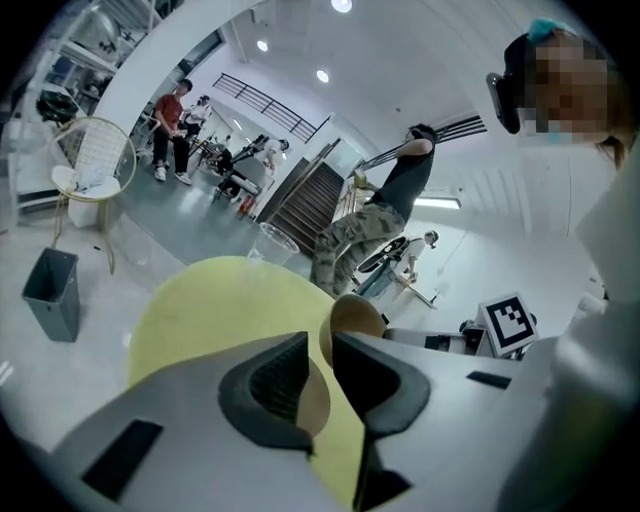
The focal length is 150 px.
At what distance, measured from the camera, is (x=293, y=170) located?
2233mm

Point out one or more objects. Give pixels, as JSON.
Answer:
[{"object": "clear plastic cup", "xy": [273, 241]}]

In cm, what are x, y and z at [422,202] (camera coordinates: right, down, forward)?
(192.6, -102.2, 254.4)

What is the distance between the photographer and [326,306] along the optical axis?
48.2cm

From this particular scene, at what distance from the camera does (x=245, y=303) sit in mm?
265

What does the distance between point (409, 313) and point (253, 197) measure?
283.0 centimetres

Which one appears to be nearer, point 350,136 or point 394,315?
point 394,315

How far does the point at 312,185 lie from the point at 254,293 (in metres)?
4.464

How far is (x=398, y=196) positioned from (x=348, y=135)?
731.6 cm

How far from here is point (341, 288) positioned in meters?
1.129

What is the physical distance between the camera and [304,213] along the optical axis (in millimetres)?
3337

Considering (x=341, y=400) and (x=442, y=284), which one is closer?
(x=341, y=400)

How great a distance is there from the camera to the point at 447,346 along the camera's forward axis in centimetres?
13.4

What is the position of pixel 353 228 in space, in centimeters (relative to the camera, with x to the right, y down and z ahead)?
(20.2, -16.6, 92.2)

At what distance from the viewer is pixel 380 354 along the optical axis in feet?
0.220

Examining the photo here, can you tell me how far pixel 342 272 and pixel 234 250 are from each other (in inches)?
38.11

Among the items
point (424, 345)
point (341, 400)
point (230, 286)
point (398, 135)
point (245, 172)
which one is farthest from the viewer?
point (398, 135)

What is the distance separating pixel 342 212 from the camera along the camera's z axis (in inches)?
153.73
